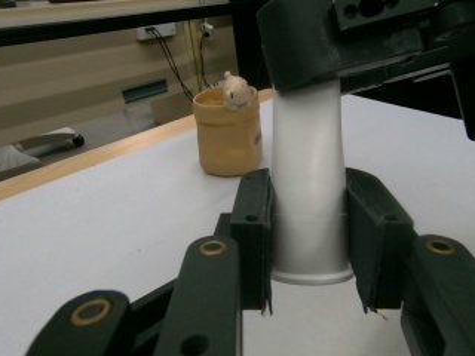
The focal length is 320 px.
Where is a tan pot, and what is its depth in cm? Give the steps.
Location: (227, 128)
Opposite edges: (197, 133), (260, 129)
Size in the image = √((260 − 197)² + (133 − 129)²) = 63 px
Physical size ≈ 6.4 cm
Distance from the camera = focal length × physical size ÷ size in the image = 320 × 6.4 ÷ 63 = 32.5 cm
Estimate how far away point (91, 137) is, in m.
1.907
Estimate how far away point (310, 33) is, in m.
0.073
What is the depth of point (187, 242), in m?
0.265
